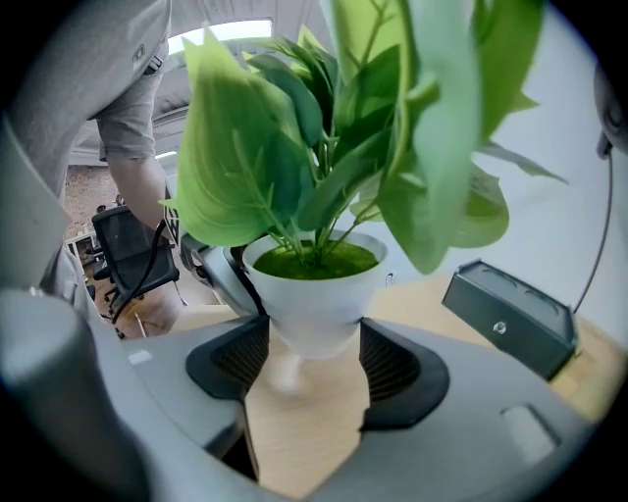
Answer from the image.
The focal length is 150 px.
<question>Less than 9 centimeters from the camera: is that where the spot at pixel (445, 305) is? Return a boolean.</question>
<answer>false</answer>
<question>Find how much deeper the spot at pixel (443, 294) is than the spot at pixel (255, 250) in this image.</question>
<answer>15.7 centimeters</answer>
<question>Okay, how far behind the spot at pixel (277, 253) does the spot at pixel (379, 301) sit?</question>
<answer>17.0 centimeters</answer>
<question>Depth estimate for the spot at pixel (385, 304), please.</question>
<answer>25.6 centimeters</answer>
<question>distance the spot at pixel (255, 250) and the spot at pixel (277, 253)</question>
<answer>1.4 centimeters</answer>
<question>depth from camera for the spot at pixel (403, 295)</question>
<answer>27.1 centimeters</answer>
